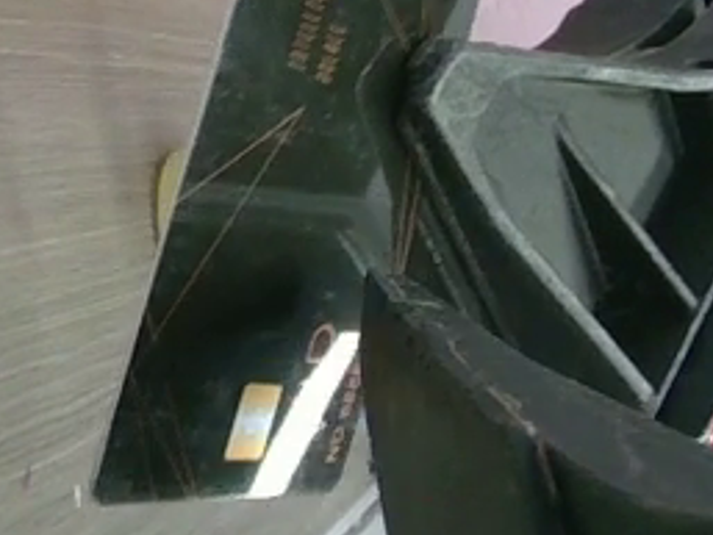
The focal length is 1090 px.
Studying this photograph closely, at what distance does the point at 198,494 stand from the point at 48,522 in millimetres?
300

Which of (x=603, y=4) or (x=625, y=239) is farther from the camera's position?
(x=603, y=4)

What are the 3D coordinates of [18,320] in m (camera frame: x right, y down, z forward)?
(-0.134, 0.022, 0.422)

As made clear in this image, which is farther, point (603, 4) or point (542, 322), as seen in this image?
point (603, 4)

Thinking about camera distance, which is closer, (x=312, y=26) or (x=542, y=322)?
(x=312, y=26)

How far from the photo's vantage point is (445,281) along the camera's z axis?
179 millimetres

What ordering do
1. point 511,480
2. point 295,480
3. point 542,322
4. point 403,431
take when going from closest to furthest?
point 511,480
point 403,431
point 295,480
point 542,322

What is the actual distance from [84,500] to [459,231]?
0.319 m

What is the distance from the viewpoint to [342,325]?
0.162m

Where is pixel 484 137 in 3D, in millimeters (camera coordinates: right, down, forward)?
(18, -19, 165)

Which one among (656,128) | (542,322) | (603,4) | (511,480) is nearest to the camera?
(511,480)

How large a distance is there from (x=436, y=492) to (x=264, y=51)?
0.058m

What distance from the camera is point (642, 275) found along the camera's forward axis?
204 mm

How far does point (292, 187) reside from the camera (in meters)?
0.147

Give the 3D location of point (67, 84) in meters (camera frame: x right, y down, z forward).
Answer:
(-0.134, -0.085, 0.490)

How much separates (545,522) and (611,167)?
0.416ft

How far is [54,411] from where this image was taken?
0.436 metres

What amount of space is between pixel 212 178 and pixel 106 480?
0.039 metres

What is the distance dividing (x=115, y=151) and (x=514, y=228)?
1.248 feet

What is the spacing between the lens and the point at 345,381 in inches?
6.54

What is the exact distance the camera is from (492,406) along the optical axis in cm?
10.0

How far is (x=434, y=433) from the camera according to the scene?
0.370ft

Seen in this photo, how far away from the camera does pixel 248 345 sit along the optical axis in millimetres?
148
